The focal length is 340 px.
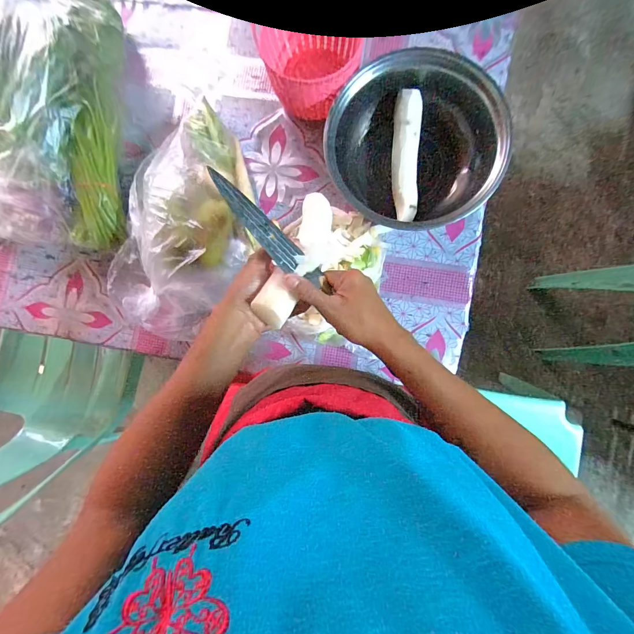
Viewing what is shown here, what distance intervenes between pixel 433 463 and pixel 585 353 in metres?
1.23

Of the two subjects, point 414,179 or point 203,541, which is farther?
point 414,179

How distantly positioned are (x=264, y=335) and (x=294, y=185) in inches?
11.29

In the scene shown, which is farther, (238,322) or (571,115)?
(571,115)

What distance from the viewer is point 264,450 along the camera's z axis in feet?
0.72

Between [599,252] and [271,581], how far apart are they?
152.1 centimetres

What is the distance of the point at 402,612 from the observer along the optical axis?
0.14m

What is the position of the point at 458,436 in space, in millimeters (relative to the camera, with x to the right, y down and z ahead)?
(135, 115, 323)

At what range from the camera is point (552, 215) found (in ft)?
3.94

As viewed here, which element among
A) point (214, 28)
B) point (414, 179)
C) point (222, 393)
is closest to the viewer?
point (222, 393)

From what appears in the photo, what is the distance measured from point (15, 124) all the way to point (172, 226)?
29.1 cm

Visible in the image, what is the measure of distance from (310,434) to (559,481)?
22.0 centimetres

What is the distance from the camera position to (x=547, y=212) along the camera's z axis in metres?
1.19

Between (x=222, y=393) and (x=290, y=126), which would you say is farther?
(x=290, y=126)

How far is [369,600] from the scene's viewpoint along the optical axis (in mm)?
146

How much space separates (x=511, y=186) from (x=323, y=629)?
4.827 ft

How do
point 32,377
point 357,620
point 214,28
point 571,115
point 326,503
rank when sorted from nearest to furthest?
1. point 357,620
2. point 326,503
3. point 214,28
4. point 32,377
5. point 571,115

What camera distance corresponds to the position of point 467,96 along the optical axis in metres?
0.57

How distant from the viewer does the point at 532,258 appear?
1.21 m

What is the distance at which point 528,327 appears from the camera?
1251mm

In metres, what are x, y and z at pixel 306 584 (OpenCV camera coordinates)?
(-0.005, 0.119, 0.149)

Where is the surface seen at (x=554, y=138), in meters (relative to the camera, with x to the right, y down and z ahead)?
(0.854, -0.641, 1.213)

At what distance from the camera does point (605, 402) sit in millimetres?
1155
